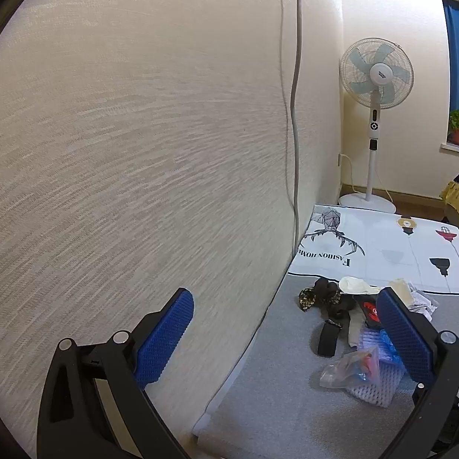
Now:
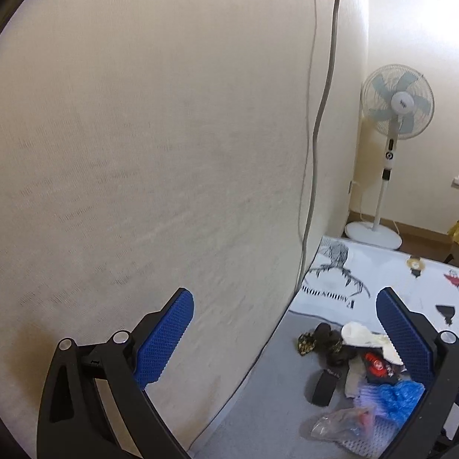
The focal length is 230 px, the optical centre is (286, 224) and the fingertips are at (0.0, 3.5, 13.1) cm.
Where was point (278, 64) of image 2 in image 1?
[250, 45]
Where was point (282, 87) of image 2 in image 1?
[256, 64]
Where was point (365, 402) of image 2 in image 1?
[368, 347]
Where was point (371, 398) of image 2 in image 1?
[372, 343]
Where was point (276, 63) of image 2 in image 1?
[248, 44]
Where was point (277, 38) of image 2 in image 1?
[247, 23]
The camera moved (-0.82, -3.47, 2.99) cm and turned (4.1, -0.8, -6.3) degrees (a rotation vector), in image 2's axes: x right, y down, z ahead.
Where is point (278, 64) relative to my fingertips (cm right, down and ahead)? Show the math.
Match in image 1: (250, 45)
Lens distortion: too large to triangulate
Depth by eye ≈ 18.2 cm
Right of the camera ≈ -0.7 cm
Down from the camera ≈ -15.4 cm
From the fingertips = (right, down, depth) - fingertips = (-0.7, -15.4, 18.2) - (0.0, 3.5, 13.1) = (-0.7, -18.9, 5.1) cm
Would the fingertips close on that exact spot? no
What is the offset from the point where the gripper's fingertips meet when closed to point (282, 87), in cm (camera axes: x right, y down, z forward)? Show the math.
Match in image 1: (256, 64)
Lens distortion: too large to triangulate
Depth by eye ≈ 20.3 cm
Right of the camera ≈ -0.4 cm
Down from the camera ≈ -13.9 cm
From the fingertips = (right, down, depth) - fingertips = (-0.4, -13.9, 20.3) - (0.0, 3.5, 13.1) = (-0.4, -17.4, 7.2) cm
Would the fingertips close on that exact spot? no
